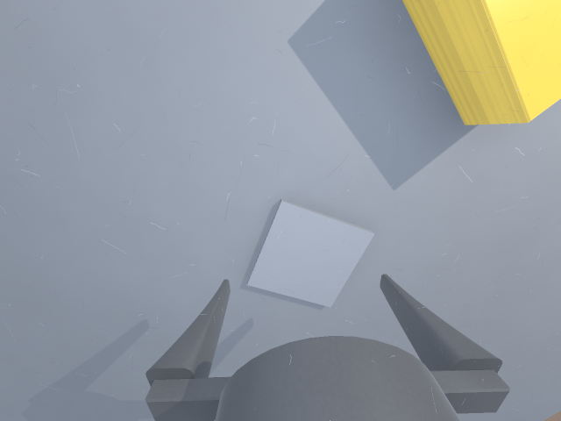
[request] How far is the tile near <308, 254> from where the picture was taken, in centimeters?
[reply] 16.3
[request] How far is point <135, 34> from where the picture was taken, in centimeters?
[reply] 11.3
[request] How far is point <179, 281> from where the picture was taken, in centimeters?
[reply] 17.2
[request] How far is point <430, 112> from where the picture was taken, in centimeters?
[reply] 13.6
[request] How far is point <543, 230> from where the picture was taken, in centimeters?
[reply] 17.4
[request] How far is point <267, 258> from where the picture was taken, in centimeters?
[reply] 16.2
